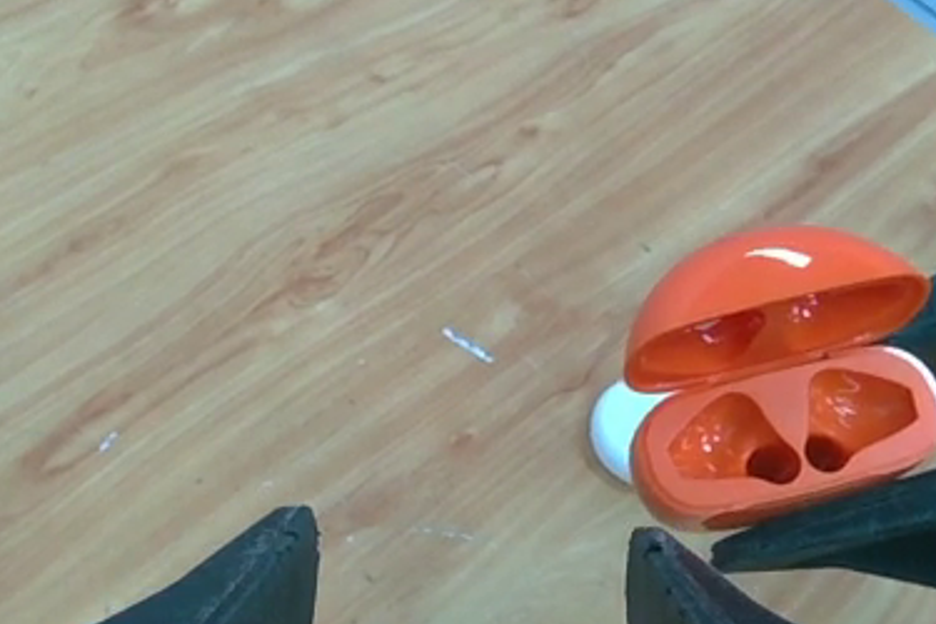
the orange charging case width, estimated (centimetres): 4
